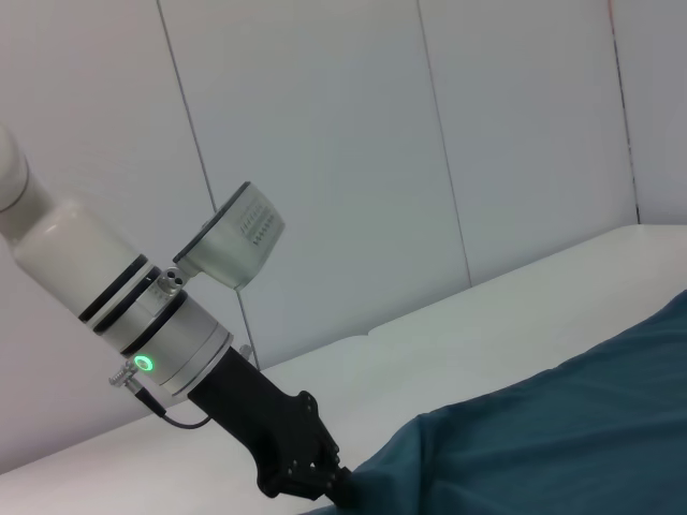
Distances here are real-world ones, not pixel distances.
est. distance point column 534, row 197 to point column 426, row 353:
43.9 cm.
extra camera distance point column 252, row 143 compared to point column 668, row 464:
40.3 cm.
distance from the pale panelled wall at column 322, row 161 to point column 107, row 422:
45.2 cm.
